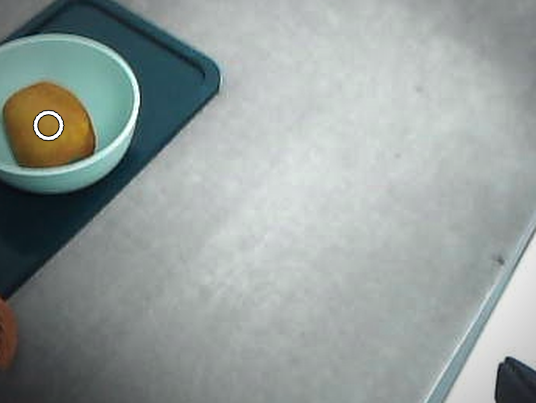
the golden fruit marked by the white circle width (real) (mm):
55
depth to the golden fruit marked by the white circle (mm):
472
